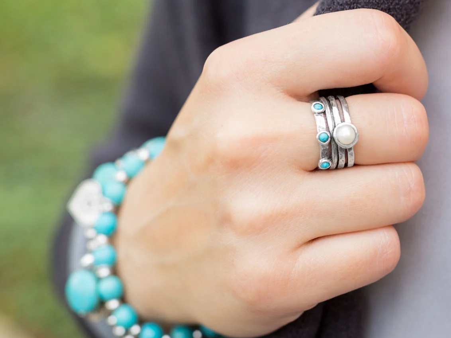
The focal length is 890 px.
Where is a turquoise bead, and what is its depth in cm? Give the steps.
Position in the image: (82, 291)
Edges: (81, 270), (82, 313)
Apparent size = √((82 − 81)² + (313 − 270)²) = 43 px
Physical size ≈ 1.3 cm
Distance = focal length × physical size / apparent size = 890 × 1.3 / 43 = 26.9 cm
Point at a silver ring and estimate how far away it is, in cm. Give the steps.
Position in the image: (330, 129)
Edges: (324, 97), (335, 169)
Apparent size = √((335 − 324)² + (169 − 97)²) = 73 px
Physical size ≈ 1.7 cm
Distance = focal length × physical size / apparent size = 890 × 1.7 / 73 = 20.7 cm
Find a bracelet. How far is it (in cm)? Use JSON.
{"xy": [107, 286], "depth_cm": 26.3}
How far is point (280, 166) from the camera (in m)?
0.204
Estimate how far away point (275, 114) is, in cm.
20.2
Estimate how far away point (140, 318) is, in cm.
26.8
